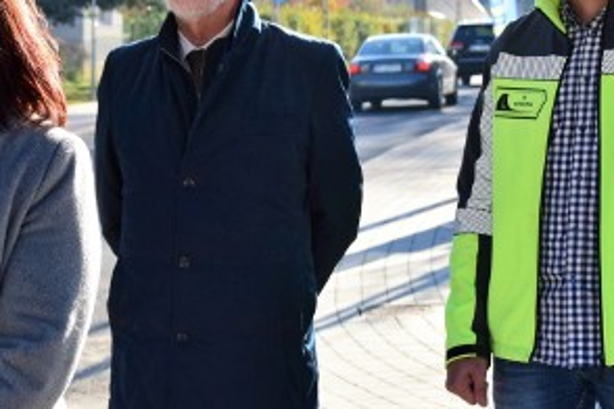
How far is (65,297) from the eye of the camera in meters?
2.93

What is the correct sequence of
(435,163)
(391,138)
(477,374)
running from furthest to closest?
(391,138)
(435,163)
(477,374)

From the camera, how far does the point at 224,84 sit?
3986 millimetres

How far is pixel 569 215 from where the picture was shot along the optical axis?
12.5 feet

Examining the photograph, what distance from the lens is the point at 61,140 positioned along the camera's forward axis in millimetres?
3037

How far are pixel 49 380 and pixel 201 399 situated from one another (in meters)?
1.05

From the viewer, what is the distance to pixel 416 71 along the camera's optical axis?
3248 centimetres

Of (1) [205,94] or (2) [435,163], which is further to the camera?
(2) [435,163]

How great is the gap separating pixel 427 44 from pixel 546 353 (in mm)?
30008

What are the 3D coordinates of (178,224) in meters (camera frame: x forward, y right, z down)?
(3.93, -0.31, 0.05)

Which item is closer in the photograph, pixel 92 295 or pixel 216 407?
pixel 92 295

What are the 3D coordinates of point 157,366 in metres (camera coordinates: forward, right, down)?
(3.94, -0.36, 0.39)

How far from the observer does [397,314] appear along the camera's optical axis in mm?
10113

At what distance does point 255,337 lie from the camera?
12.8 feet

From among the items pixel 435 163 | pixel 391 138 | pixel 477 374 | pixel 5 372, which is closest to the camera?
pixel 5 372

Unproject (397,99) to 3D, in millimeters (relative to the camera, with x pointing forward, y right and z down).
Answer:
(33050, 1829, -2135)

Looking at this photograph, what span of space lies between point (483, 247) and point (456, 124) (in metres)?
25.7

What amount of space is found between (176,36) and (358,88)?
94.5 feet

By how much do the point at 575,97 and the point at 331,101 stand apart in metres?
0.60

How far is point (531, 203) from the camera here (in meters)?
3.82

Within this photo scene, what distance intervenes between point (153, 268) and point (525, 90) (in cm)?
99

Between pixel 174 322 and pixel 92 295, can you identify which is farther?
pixel 174 322

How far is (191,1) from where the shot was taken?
3985mm
